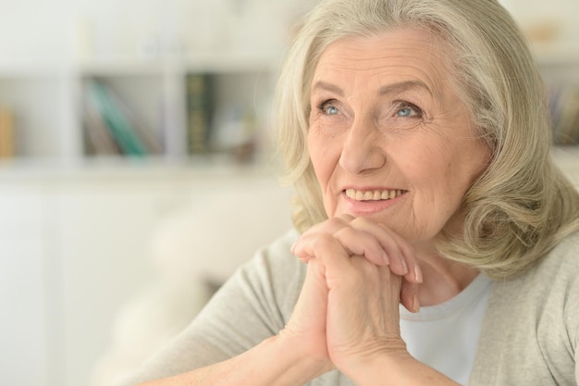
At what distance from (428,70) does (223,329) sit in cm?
55

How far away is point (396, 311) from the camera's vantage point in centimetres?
119

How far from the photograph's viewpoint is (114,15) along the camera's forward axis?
4145mm

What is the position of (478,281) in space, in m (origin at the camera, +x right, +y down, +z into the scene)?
(0.30, 0.14, 1.36)

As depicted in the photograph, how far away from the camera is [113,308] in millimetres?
3914

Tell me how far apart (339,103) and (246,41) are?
2.86m

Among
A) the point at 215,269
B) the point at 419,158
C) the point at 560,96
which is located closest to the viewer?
the point at 419,158

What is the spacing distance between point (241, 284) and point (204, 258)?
106 cm

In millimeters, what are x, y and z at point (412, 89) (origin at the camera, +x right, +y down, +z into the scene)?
(181, -153, 1255)

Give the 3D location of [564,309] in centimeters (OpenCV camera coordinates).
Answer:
(40, 17, 123)

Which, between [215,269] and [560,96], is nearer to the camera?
[215,269]

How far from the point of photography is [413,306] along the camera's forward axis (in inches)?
48.6

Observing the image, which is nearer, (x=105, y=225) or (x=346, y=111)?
(x=346, y=111)

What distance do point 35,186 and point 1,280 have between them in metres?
0.46

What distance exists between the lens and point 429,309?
1.37 metres

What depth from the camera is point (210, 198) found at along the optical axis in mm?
3812

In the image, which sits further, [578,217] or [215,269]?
[215,269]

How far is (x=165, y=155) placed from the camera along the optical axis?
4082 millimetres

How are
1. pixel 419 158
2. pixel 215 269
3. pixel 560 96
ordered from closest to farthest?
pixel 419 158 → pixel 215 269 → pixel 560 96

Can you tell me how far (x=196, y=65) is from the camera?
400cm

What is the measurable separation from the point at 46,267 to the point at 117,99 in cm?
87

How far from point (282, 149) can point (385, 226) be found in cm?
31

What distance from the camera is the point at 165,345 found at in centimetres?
143
